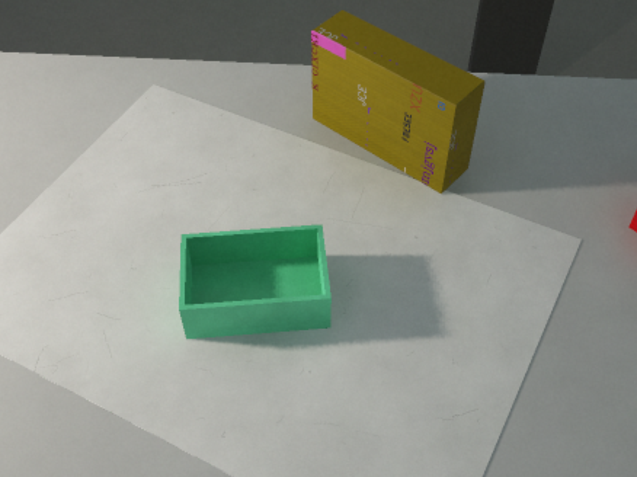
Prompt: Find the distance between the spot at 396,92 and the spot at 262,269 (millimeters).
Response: 174 mm

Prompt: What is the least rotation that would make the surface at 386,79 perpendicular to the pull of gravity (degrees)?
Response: 89 deg

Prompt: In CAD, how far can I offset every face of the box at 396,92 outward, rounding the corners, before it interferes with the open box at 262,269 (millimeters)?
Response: 113 mm

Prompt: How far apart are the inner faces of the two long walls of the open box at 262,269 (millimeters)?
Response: 61 mm

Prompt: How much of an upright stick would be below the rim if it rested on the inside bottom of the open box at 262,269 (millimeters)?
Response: 33 mm

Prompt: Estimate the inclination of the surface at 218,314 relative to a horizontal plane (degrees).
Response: 89 deg

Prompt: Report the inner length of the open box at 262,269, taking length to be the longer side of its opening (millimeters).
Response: 97 mm

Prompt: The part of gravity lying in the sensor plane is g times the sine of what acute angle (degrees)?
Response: 40 deg

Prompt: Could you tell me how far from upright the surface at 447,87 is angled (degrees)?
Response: 90 deg

